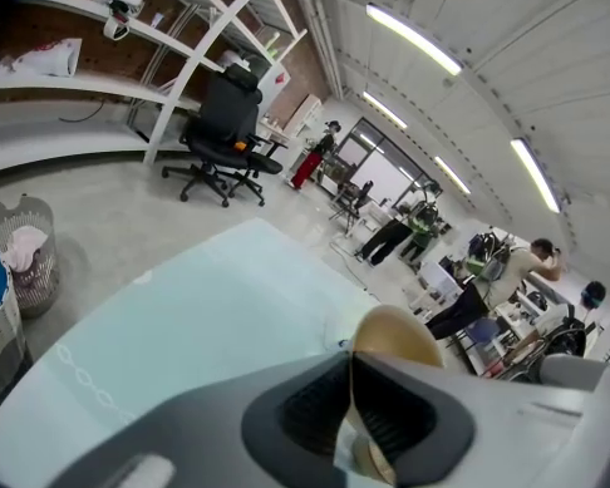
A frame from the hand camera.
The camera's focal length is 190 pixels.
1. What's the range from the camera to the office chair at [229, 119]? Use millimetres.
Relative to the camera, the office chair at [229, 119] sits at a depth of 1559 mm.
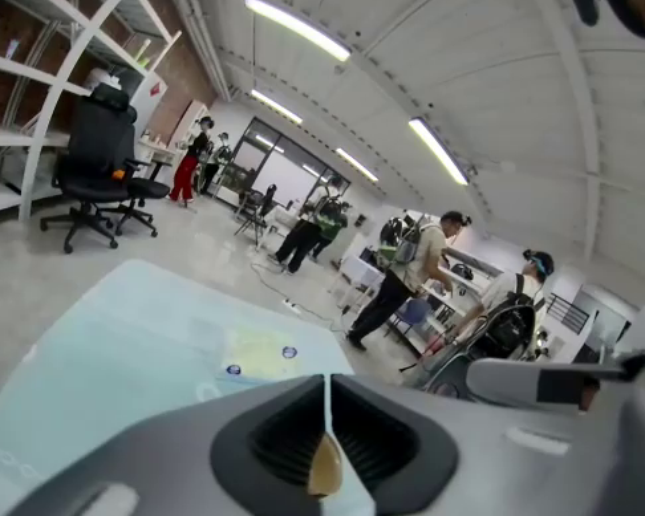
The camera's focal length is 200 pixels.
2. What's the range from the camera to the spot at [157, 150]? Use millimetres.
Relative to the camera, the spot at [157, 150] sits at a depth of 2396 mm.
